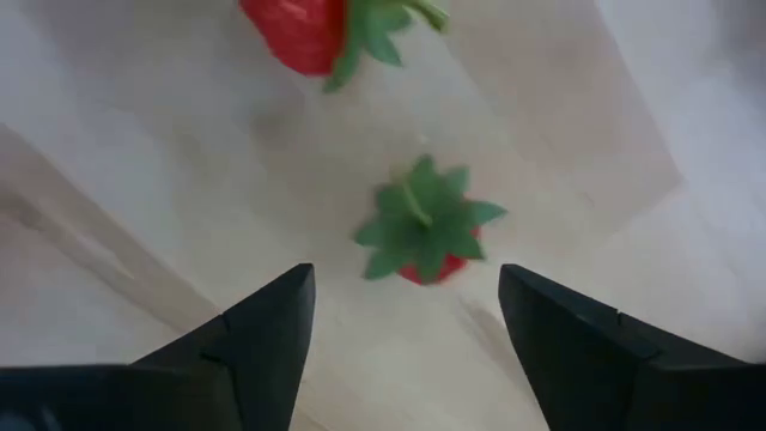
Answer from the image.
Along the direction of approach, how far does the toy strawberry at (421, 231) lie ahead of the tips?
2.6 centimetres.
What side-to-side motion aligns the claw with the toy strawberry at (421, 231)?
Right 0.3 centimetres.
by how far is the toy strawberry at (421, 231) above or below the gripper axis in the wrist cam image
Up 0.4 centimetres.
